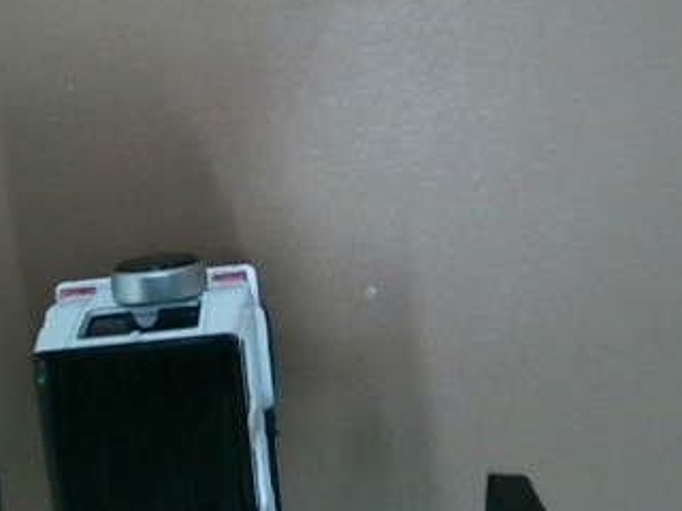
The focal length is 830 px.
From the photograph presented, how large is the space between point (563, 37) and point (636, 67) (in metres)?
0.022

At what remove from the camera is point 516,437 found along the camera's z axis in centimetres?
23.8

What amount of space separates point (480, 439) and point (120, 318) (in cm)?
11.3

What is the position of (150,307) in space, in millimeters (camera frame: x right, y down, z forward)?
(-41, 11, 175)

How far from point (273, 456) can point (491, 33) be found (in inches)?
5.05

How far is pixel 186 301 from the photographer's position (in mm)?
178

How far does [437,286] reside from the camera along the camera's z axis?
22.8 centimetres

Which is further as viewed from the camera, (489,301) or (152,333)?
(489,301)

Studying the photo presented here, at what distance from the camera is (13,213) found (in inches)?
8.41

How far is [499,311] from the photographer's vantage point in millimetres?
231

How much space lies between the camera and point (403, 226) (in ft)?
0.735

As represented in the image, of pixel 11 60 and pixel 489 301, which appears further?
pixel 489 301

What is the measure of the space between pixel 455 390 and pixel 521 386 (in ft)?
0.061

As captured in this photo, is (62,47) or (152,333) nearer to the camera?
(152,333)

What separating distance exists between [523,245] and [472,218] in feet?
0.054

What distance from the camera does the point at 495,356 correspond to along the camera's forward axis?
0.233 metres

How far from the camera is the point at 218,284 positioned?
0.196 m

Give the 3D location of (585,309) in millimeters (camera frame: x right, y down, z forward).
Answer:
(68, 15, 233)

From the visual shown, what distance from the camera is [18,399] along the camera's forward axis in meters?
0.223

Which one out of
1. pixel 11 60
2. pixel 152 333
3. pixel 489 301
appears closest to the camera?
pixel 152 333

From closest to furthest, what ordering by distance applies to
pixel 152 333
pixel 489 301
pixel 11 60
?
pixel 152 333 → pixel 11 60 → pixel 489 301

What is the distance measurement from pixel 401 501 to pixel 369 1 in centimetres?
13.9

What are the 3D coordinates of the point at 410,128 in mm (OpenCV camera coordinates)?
(18, -34, 219)
